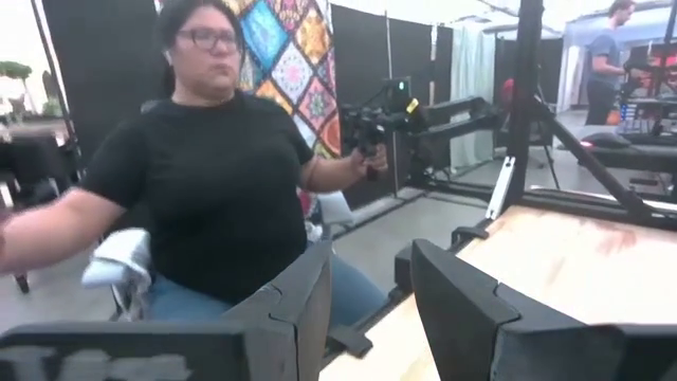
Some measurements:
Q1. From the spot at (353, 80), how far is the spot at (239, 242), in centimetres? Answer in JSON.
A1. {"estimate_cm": 268}

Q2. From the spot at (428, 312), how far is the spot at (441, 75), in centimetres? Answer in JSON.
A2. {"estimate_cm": 423}

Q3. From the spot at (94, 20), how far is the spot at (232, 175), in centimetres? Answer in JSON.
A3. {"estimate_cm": 130}

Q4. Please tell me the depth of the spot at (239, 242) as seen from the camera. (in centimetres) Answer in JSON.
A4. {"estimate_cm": 66}

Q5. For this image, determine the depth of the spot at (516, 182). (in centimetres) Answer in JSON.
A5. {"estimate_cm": 75}

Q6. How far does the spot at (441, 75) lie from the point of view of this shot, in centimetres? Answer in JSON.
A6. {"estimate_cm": 393}

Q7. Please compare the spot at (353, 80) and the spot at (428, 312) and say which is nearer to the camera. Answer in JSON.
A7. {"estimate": "spot at (428, 312)"}

